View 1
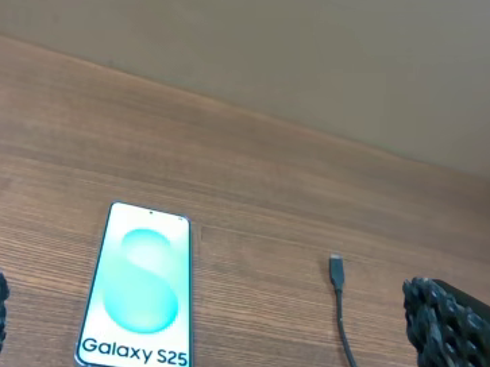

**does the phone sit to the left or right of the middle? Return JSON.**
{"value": "left"}

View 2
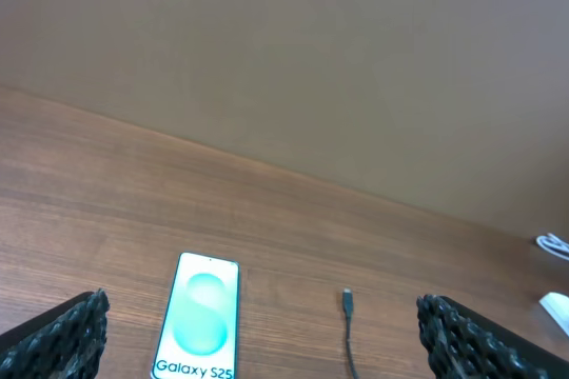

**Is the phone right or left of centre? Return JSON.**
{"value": "left"}

